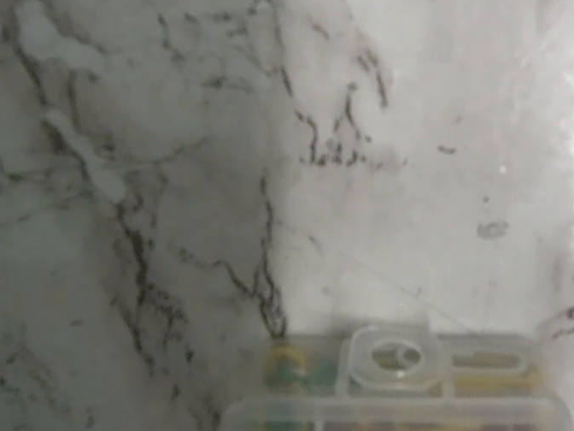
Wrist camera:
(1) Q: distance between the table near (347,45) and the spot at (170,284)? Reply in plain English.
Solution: Measured point to point, the table near (347,45) and the spot at (170,284) are 0.045 metres apart.
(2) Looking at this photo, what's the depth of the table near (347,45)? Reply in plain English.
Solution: The image puts the table near (347,45) at a depth of 0.076 metres.
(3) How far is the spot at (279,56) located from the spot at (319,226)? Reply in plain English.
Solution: distance from the spot at (279,56) to the spot at (319,226) is roughly 0.024 metres
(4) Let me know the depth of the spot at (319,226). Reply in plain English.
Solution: Relative to the camera, the spot at (319,226) sits at a depth of 0.087 metres.
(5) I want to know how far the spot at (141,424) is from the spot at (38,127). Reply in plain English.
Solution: The segment joining the spot at (141,424) and the spot at (38,127) has a length of 0.051 metres.
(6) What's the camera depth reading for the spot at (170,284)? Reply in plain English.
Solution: The distance between the lens and the spot at (170,284) is 0.095 metres.
